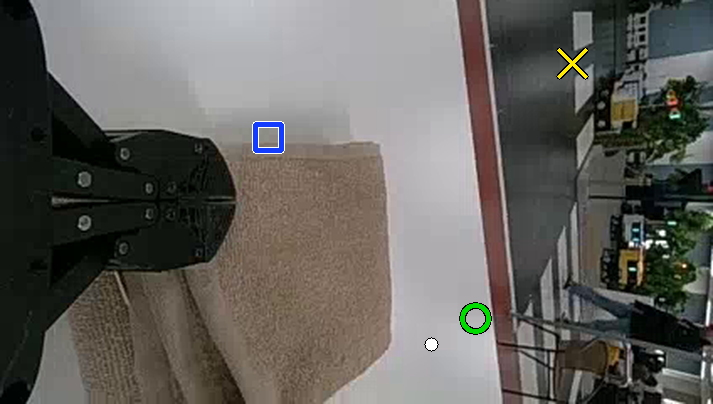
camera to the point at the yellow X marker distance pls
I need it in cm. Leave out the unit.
546.6

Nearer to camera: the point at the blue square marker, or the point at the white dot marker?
point at the blue square marker

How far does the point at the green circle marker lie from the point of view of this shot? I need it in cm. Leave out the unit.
56.2

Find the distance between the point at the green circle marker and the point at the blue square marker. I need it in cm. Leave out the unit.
44.9

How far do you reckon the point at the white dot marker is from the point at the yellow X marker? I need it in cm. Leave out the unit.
634.3

